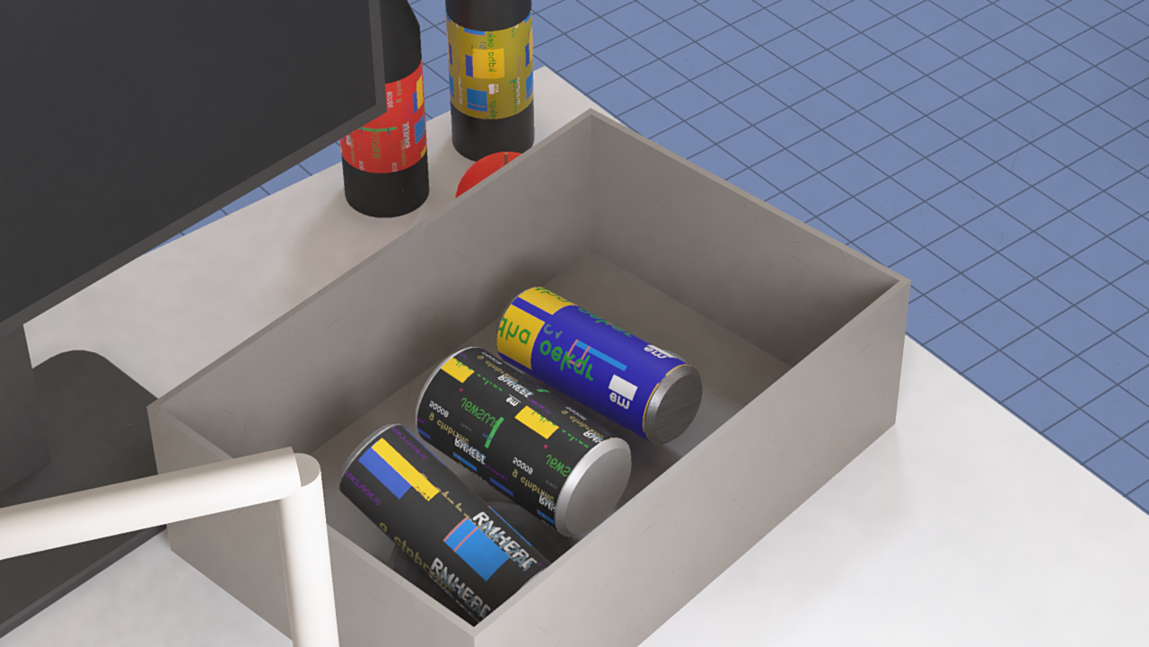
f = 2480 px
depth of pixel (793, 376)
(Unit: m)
1.43 metres
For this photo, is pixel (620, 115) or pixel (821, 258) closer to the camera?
pixel (821, 258)
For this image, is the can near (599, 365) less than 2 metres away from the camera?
yes
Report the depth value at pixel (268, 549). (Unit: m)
1.40 metres
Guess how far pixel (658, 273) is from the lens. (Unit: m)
1.66 metres
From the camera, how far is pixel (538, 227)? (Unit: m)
1.64 metres
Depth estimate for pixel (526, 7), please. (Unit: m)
1.71 metres
